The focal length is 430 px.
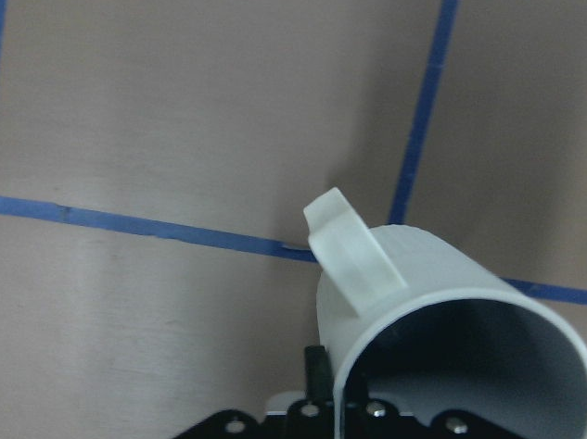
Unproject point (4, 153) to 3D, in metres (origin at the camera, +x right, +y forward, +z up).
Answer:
(-0.159, 0.241, 0.037)

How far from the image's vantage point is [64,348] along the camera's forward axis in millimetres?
262

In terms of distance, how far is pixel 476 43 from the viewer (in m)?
0.248

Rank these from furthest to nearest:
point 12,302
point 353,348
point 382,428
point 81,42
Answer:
point 12,302
point 81,42
point 353,348
point 382,428

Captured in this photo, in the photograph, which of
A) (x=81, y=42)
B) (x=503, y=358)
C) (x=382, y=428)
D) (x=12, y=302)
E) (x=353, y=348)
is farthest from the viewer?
(x=12, y=302)

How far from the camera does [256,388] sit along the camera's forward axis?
27.8 cm

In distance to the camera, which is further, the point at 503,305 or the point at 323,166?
the point at 323,166

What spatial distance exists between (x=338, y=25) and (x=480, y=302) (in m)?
0.165

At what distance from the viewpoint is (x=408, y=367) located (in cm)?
21.8

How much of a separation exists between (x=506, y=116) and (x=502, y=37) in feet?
0.147

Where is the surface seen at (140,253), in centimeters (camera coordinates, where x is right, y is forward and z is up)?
(-9.0, 25.5, -2.0)

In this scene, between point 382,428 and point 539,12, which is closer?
point 382,428

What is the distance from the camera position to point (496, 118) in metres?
0.257

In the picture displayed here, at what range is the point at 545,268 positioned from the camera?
0.913 feet

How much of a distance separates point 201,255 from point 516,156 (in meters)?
0.199

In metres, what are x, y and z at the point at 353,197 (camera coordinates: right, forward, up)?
(0.036, 0.260, 0.013)

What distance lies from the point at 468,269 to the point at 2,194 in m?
0.247

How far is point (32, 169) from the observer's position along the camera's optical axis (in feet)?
0.799

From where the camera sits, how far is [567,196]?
0.883 feet

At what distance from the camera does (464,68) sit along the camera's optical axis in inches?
9.87

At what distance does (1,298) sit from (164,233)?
101mm

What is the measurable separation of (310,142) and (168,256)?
4.20 inches
